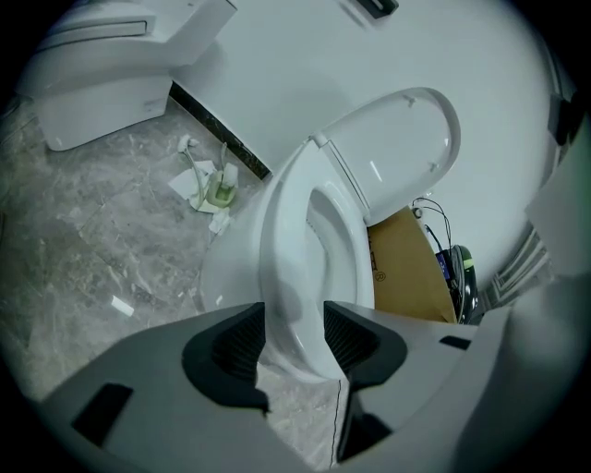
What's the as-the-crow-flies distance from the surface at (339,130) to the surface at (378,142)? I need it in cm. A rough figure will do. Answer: About 14 cm, straight-line.
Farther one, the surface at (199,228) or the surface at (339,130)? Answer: The surface at (199,228) is more distant.
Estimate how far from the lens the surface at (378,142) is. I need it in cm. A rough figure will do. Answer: Around 37 cm.
